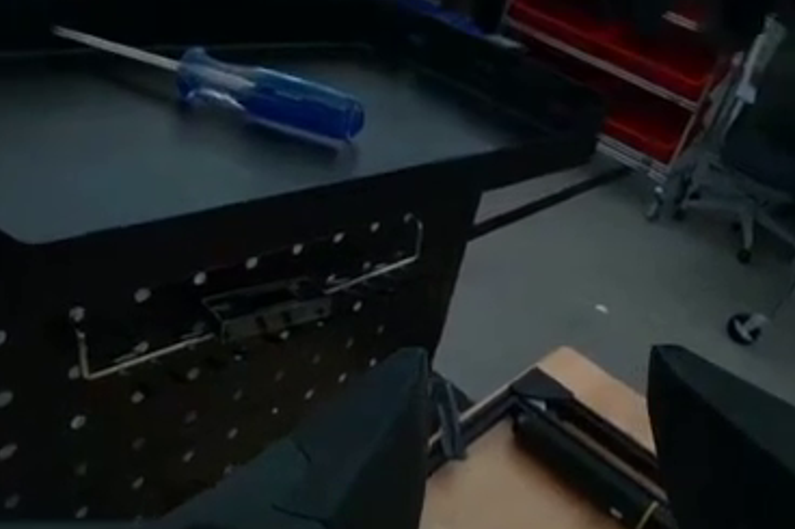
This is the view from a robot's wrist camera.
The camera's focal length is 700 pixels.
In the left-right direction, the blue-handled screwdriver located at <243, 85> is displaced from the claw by 12.5 centimeters left.
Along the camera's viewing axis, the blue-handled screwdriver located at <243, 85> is 34.9 centimeters out.
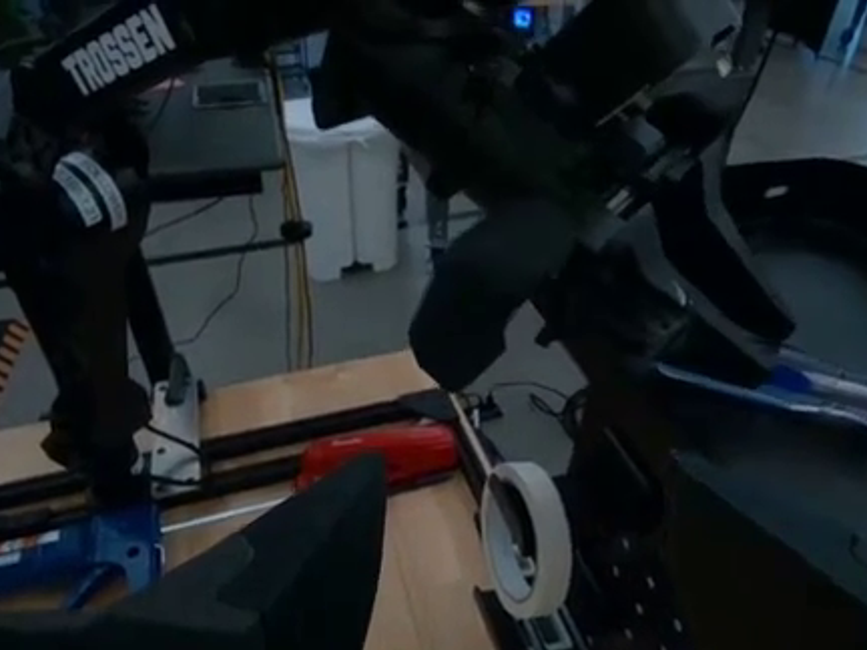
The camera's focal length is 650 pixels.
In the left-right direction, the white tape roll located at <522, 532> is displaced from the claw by 3.0 centimeters right.
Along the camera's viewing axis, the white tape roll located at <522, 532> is 41.2 centimeters out.
